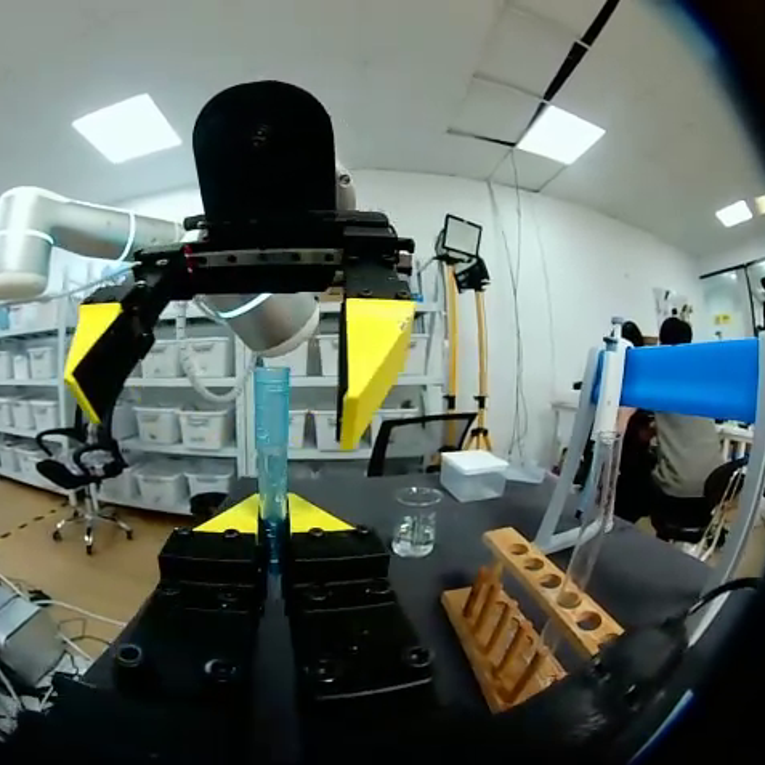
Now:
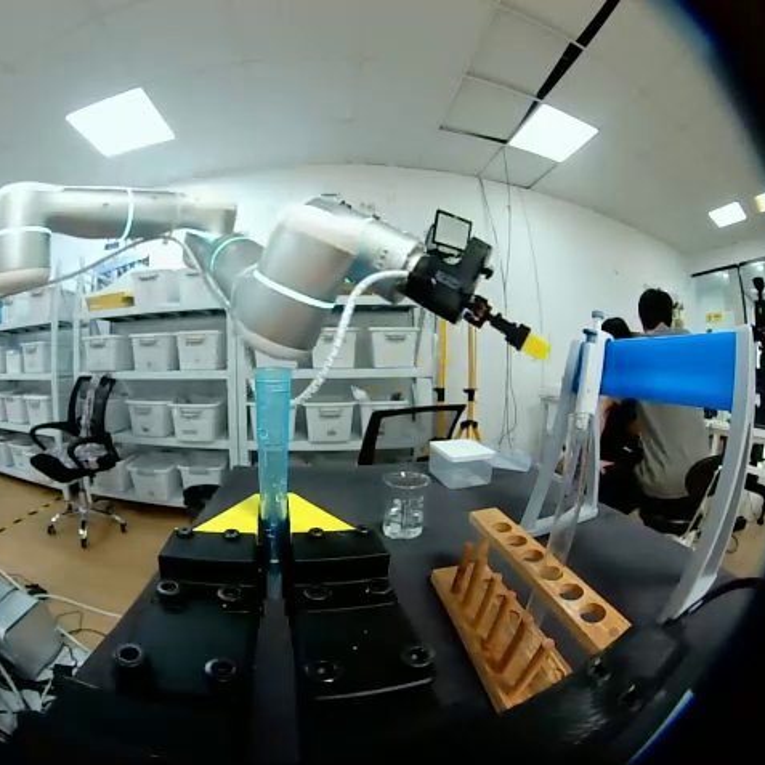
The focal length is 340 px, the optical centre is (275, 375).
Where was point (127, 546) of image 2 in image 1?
[133, 553]
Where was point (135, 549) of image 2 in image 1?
[141, 556]
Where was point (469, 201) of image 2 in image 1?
[478, 205]
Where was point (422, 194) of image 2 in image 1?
[431, 199]
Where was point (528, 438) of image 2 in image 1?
[538, 445]
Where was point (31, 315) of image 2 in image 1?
[38, 321]
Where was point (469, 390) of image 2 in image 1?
[479, 397]
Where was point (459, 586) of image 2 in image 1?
[471, 609]
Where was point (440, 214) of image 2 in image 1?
[449, 218]
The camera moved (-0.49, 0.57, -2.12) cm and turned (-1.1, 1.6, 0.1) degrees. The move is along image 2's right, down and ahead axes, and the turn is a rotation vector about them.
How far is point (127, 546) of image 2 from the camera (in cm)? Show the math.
Same point in image 1: (133, 553)
Lens distortion: too large to triangulate
Depth by eye ≈ 158.5 cm
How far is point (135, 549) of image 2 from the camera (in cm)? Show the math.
Same point in image 1: (141, 556)
Lens distortion: too large to triangulate
Depth by eye ≈ 156.4 cm
